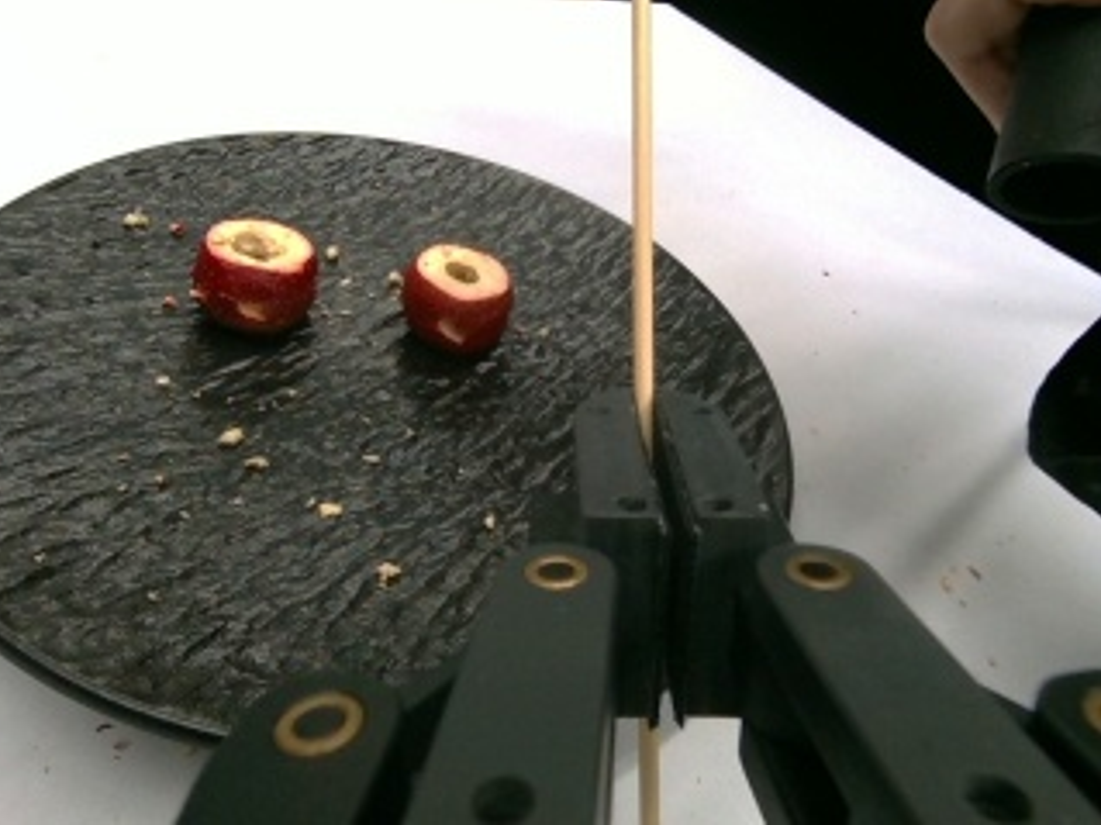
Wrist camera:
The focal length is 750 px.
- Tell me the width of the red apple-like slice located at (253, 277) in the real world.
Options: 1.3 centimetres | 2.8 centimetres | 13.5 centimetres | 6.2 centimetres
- 2.8 centimetres
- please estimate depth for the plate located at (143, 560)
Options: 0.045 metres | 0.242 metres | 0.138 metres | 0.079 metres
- 0.138 metres
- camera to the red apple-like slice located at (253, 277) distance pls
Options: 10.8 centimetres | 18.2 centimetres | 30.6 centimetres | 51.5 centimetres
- 18.2 centimetres
